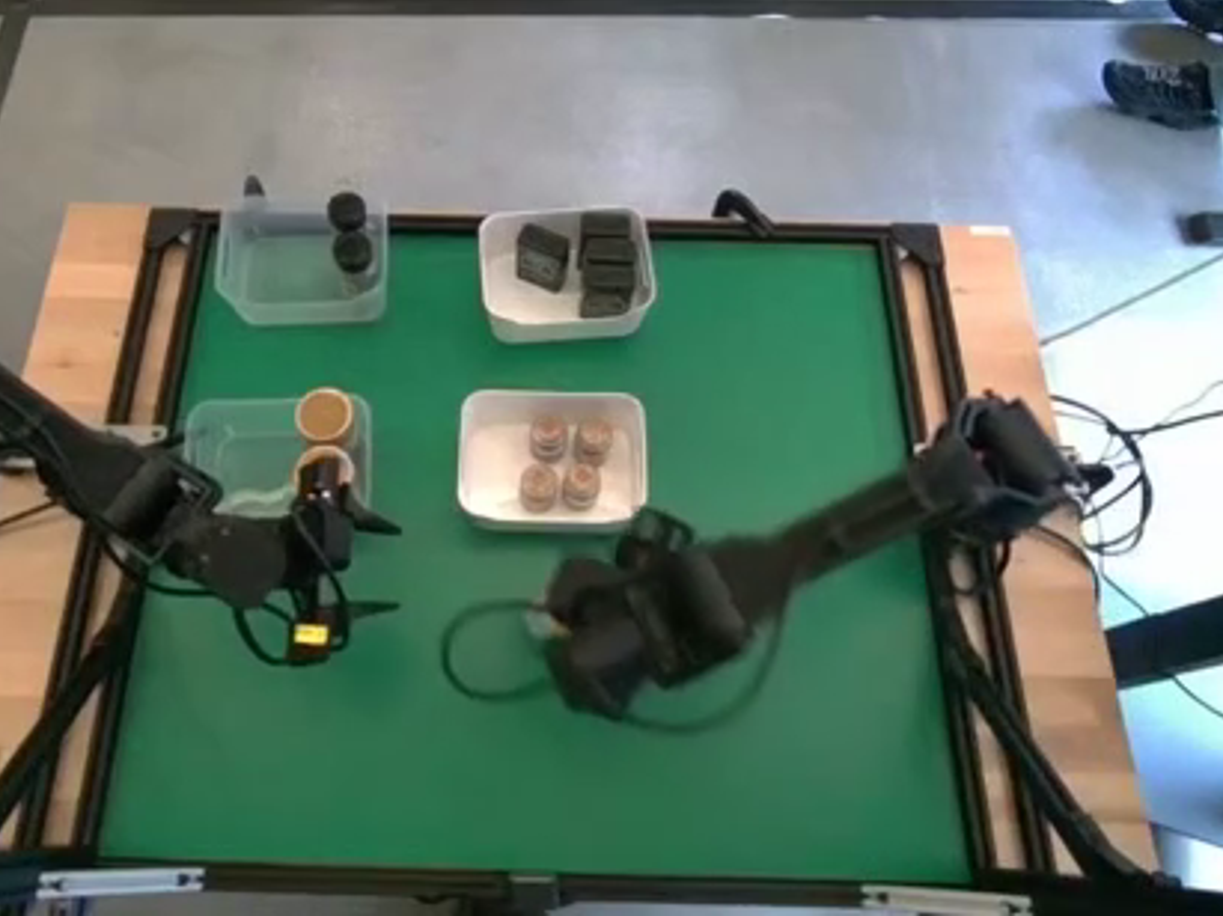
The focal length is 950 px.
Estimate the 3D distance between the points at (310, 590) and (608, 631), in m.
0.28
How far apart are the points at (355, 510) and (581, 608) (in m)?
0.23
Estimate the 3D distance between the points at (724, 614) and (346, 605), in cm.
34.1
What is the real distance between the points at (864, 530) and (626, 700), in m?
0.27
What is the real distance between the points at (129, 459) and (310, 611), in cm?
20.2
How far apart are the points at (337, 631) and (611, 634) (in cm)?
25.4
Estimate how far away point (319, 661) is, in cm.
78.7
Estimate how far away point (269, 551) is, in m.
0.72
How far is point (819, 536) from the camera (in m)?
0.65
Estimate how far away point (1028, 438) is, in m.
0.68
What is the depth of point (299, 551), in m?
0.78
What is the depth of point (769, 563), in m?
0.65
